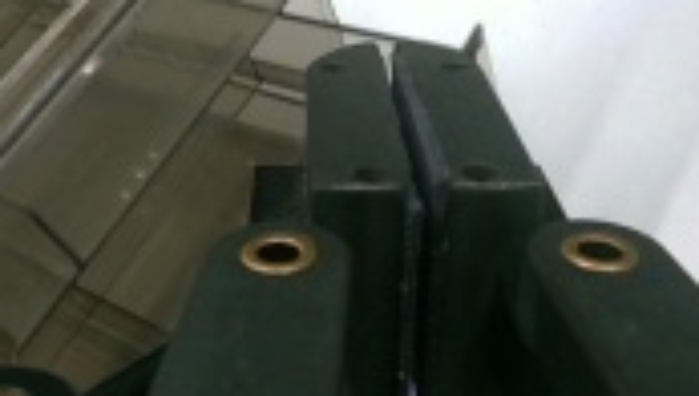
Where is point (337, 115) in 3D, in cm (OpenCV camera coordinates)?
(-0.1, -0.9, 9.6)

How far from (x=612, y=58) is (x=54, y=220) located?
0.539 feet

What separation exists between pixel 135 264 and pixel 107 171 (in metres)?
0.02

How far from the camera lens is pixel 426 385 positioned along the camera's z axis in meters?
0.09

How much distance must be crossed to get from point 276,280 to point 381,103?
0.03 metres

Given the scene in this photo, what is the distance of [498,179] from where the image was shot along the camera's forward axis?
0.275 feet

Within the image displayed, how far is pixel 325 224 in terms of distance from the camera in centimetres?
8.4

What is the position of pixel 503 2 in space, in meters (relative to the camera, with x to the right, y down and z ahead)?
(0.048, -0.062, 0.275)

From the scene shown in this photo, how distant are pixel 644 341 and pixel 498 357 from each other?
0.02m

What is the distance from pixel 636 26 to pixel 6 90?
0.592 feet

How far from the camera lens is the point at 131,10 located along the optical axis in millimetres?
151

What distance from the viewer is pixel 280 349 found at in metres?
0.07

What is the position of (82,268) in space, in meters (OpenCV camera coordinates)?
(-0.049, 0.013, 0.159)

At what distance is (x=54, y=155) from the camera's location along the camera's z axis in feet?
0.48

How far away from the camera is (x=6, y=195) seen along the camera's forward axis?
0.14 meters

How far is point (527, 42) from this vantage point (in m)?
0.26

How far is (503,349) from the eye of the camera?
86mm
